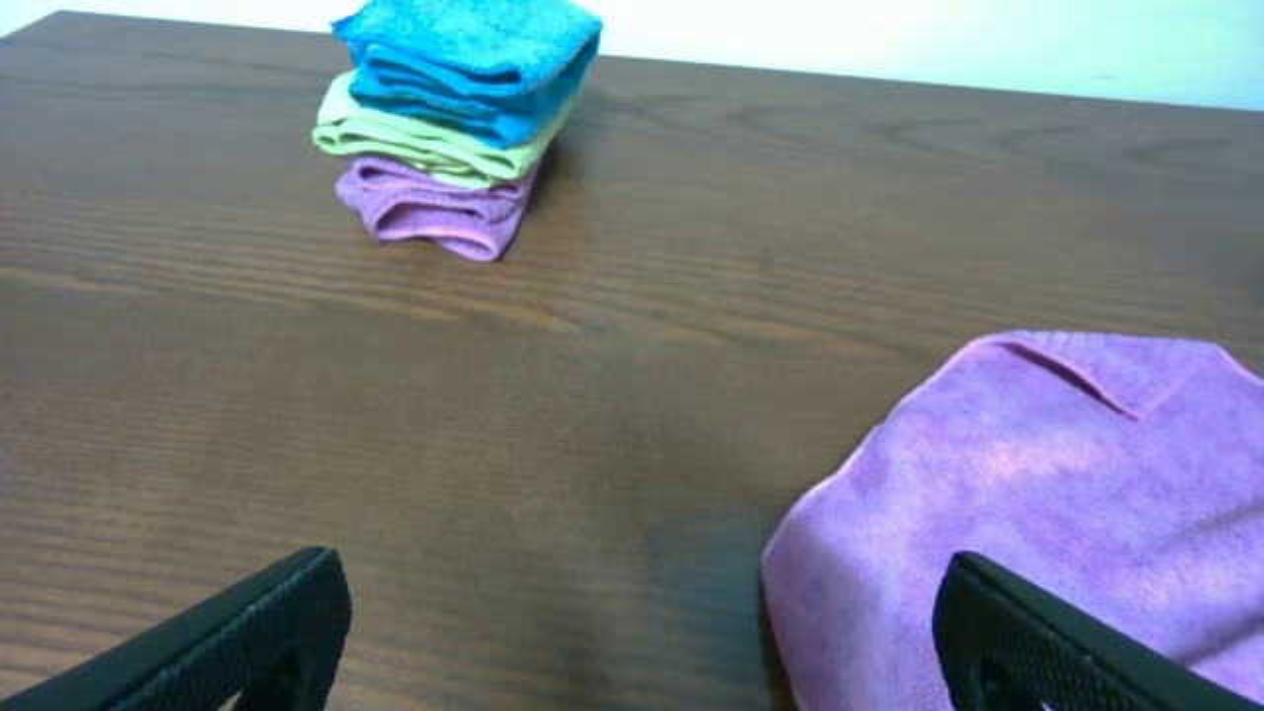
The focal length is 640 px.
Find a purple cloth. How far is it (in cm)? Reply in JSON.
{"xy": [409, 206], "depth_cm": 35.2}
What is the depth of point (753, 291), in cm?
34.8
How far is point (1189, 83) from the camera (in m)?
0.568
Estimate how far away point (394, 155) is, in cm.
33.3
